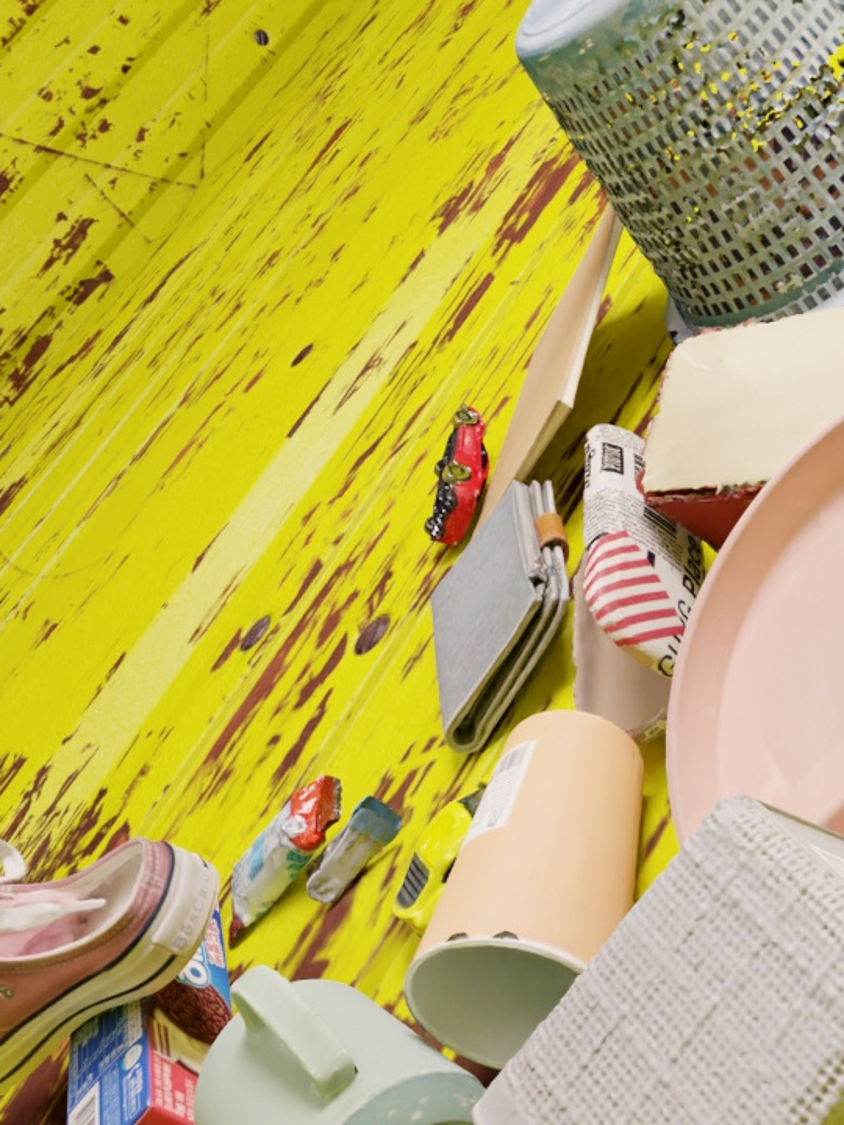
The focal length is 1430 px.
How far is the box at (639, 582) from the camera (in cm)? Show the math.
Endpoints: (645, 441), (620, 728)
True size ≈ 12.9 cm
Apparent size = √((645 - 620)² + (728 - 441)²) = 288 px
Distance = focal length · true size / apparent size = 1430 · 12.9 / 288 = 64.1 cm
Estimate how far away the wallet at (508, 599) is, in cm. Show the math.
Endpoints: (544, 481), (457, 751)
True size ≈ 14.6 cm
Apparent size = √((544 - 457)² + (751 - 481)²) = 284 px
Distance = focal length · true size / apparent size = 1430 · 14.6 / 284 = 73.5 cm
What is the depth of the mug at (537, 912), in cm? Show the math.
Endpoints: (609, 720), (464, 1059)
True size ≈ 14.0 cm
Apparent size = √((609 - 464)² + (1059 - 720)²) = 369 px
Distance = focal length · true size / apparent size = 1430 · 14.0 / 369 = 54.3 cm
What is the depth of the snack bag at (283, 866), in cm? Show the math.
Endpoints: (340, 782), (231, 911)
True size ≈ 8.6 cm
Apparent size = √((340 - 231)² + (911 - 782)²) = 169 px
Distance = focal length · true size / apparent size = 1430 · 8.6 / 169 = 72.8 cm
